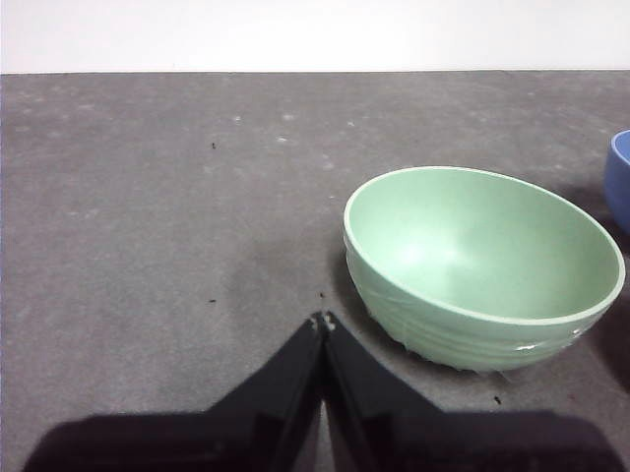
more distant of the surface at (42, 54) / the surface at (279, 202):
surface at (42, 54)
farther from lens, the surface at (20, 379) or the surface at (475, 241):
surface at (475, 241)
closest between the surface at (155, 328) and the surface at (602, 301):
surface at (602, 301)
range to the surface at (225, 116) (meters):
0.580
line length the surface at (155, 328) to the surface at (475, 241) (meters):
0.226
